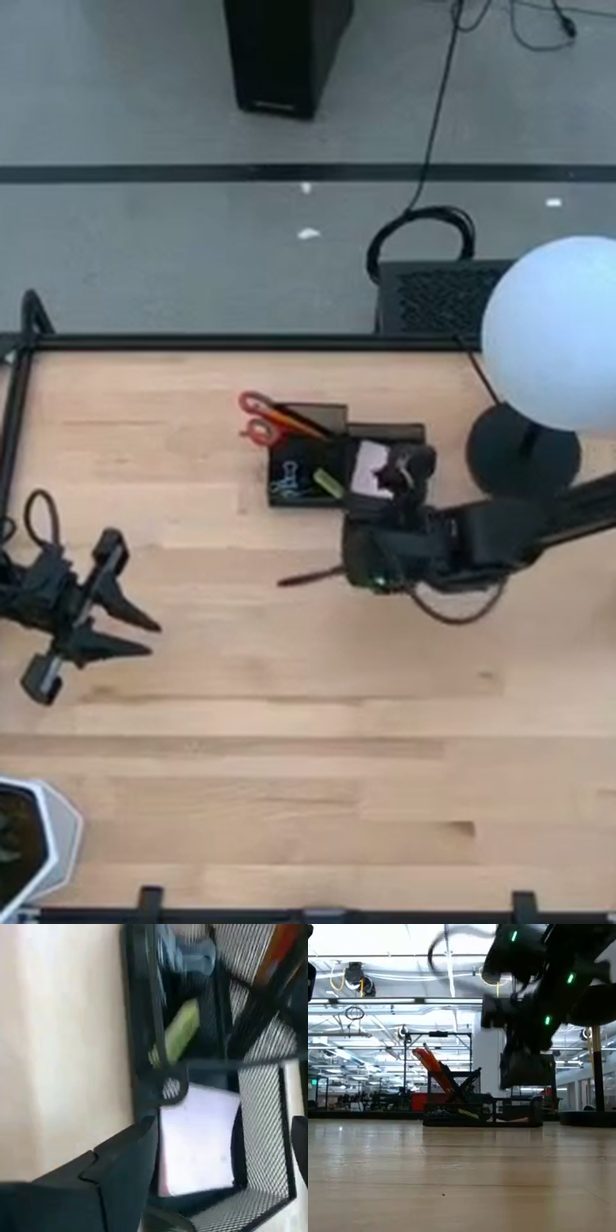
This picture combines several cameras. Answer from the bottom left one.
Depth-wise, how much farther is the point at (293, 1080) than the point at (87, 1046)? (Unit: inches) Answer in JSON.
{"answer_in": 5.9}
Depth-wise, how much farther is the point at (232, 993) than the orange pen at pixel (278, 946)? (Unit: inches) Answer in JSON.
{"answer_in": 1.0}
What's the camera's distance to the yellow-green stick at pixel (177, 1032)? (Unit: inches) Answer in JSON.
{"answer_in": 6.9}
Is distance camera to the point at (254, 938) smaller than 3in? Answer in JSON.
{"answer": false}
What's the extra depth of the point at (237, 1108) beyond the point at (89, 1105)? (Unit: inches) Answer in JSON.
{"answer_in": 2.4}
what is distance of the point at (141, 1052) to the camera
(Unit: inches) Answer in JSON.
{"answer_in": 6.4}
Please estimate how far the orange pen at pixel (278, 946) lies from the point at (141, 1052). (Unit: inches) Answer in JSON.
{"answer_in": 4.1}
